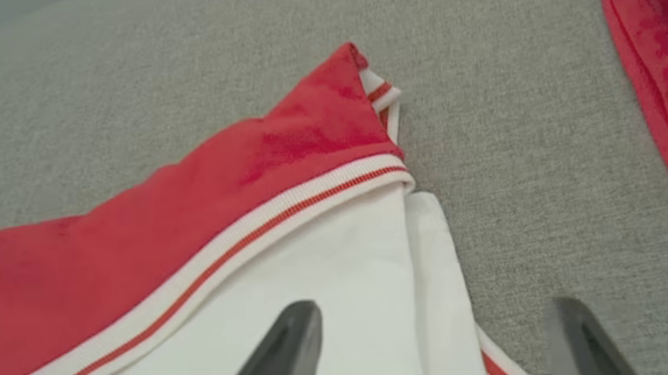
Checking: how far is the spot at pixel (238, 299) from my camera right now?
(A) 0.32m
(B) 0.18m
B
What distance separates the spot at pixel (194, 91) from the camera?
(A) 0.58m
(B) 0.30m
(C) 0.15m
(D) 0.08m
B
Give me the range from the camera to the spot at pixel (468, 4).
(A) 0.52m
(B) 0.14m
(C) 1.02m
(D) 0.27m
D
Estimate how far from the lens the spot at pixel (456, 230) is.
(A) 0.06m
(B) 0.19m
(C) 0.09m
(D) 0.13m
B
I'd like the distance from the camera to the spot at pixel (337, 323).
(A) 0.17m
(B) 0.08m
A
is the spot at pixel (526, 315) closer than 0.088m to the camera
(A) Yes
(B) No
B
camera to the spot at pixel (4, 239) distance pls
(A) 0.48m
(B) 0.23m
B
